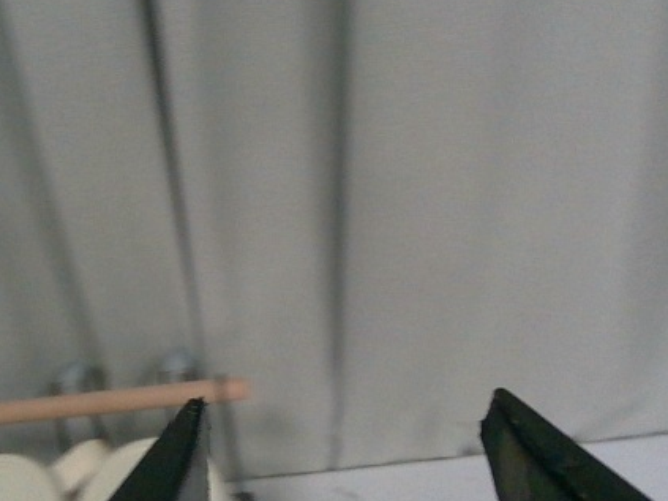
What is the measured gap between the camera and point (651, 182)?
39.9 centimetres

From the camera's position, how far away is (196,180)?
34.1 centimetres

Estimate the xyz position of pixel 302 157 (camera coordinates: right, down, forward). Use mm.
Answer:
(-18, -52, 350)

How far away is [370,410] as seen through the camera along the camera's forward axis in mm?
472

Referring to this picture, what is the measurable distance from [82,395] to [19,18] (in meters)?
0.200

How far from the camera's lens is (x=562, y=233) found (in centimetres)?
40.8

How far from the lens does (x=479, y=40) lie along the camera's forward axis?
0.332 m

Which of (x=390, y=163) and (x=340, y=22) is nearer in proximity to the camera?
(x=340, y=22)

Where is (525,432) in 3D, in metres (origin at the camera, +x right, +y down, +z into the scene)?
(0.027, 0.026, 0.091)

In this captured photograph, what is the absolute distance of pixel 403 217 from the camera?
1.241ft

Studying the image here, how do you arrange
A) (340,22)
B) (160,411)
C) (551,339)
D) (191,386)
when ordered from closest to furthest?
(340,22) → (191,386) → (160,411) → (551,339)

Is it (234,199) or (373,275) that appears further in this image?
(373,275)

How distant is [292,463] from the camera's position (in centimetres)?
49.9

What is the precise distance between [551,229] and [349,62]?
16.9cm

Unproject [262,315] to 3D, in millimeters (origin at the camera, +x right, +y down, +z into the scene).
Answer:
(-46, 41, 400)

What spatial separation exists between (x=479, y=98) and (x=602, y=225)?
4.96 inches

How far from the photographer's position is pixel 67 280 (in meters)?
0.369

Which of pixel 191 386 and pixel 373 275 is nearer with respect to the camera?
pixel 191 386

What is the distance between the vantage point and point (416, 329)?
1.409ft

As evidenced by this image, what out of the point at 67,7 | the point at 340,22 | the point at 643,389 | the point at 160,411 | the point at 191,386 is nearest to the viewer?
the point at 67,7

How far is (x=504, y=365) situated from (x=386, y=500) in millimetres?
141

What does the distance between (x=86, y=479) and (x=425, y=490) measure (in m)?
0.289

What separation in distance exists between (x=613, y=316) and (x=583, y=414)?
105 mm
